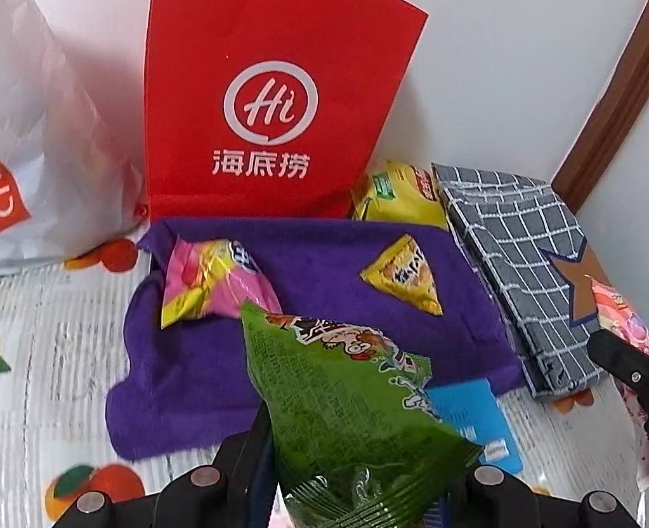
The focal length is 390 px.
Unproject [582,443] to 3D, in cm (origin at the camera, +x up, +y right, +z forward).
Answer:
(-19.2, 28.5, 32.8)

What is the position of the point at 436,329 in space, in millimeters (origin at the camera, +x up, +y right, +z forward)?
(-66, 114, 385)

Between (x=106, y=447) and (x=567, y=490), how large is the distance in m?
0.419

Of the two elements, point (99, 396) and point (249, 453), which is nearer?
point (249, 453)

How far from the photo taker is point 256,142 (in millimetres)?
352

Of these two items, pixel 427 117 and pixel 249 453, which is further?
pixel 427 117

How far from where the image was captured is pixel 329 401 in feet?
0.286

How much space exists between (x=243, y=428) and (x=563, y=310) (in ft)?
1.386

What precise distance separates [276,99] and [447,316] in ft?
0.902

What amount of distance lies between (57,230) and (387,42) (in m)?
0.337

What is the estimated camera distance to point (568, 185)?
62.6 centimetres

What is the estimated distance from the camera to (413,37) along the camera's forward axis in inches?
11.64

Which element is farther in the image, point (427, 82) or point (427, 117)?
point (427, 117)

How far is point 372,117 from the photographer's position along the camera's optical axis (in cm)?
35.7

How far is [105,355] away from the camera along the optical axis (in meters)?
0.286

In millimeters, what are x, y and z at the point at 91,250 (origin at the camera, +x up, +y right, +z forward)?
(19, -245, 359)

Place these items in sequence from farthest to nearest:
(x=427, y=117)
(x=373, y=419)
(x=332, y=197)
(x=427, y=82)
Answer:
(x=427, y=117), (x=427, y=82), (x=332, y=197), (x=373, y=419)

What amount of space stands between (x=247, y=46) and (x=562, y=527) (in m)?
0.341

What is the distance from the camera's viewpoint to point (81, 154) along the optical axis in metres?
0.285

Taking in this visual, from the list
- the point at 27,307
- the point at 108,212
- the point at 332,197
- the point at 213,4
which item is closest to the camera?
the point at 213,4

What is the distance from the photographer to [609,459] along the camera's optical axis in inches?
12.46

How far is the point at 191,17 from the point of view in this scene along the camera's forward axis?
246mm

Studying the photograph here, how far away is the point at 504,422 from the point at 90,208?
40.7cm
